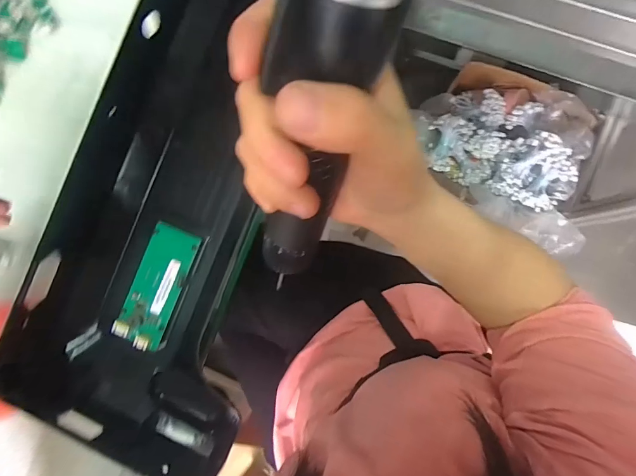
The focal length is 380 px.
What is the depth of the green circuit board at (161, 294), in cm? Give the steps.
Opposite edges: (181, 229), (132, 345)
True size ≈ 11.8 cm
Apparent size = √((181 − 132)² + (345 − 229)²) = 126 px
Depth = focal length × true size / apparent size = 380 × 11.8 / 126 = 35.6 cm
